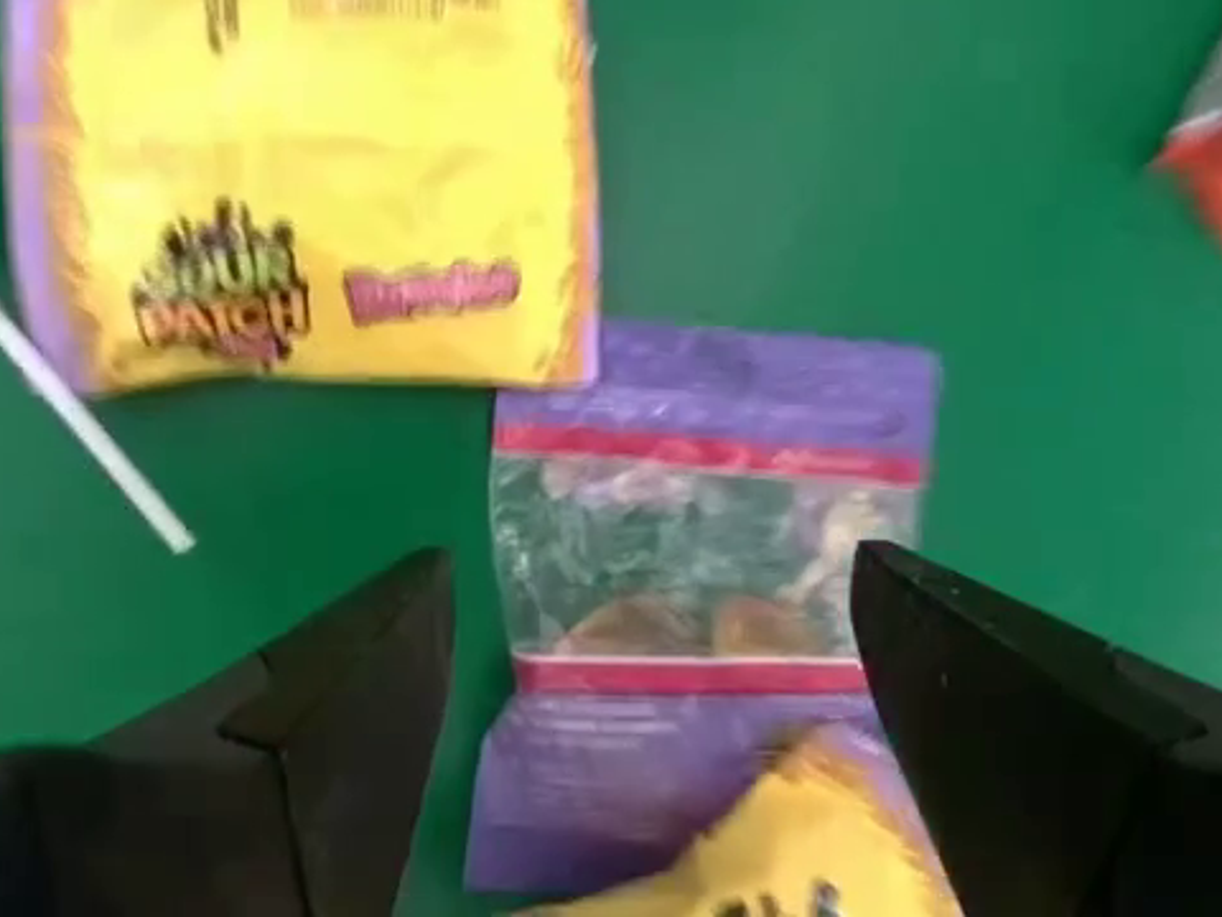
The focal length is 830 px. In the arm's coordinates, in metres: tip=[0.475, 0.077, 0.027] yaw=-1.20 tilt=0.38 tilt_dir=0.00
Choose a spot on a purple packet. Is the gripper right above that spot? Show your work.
Purple packet: pixel (706, 566)
Going straight down, the gripper lands at: (616, 574)
Gap right in the image ≈ 0.015 m
Gap up in the image ≈ 0.001 m
Image right, in the arm's axes = (cos(yaw), sin(yaw)) = (cos(-1.20), sin(-1.20)) = (0.362, -0.932)
Image up, in the arm's axes = (-sin(yaw), cos(yaw)) = (0.932, 0.362)
Move = gap right × image right + gap up × image up = 0.015 × (0.362, -0.932) + 0.001 × (0.932, 0.362) = (0.006, -0.014) m
New position = tip + move = (0.475, 0.077) + (0.006, -0.014) = (0.481, 0.063) m
Distance to move = √(0.006² + (-0.014)²) = 0.015 m
Lined up (within 0.02 m)? 0.015 < 0.02, so yes
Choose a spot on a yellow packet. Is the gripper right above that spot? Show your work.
Yellow packet: pixel (299, 192)
Going straight down, the gripper lands at: (616, 574)
Gap right in the image ≈ -0.047 m
Gap up in the image ≈ 0.055 m
Image right, in the arm's axes = (cos(yaw), sin(yaw)) = (cos(-1.20), sin(-1.20)) = (0.362, -0.932)
Image up, in the arm's axes = (-sin(yaw), cos(yaw)) = (0.932, 0.362)
Move = gap right × image right + gap up × image up = -0.047 × (0.362, -0.932) + 0.055 × (0.932, 0.362) = (0.034, 0.064) m
New position = tip + move = (0.475, 0.077) + (0.034, 0.064) = (0.509, 0.141) m
Distance to move = √(0.034² + 0.064²) = 0.072 m
Lined up (within 0.02 m)? 0.072 ≥ 0.02, so no
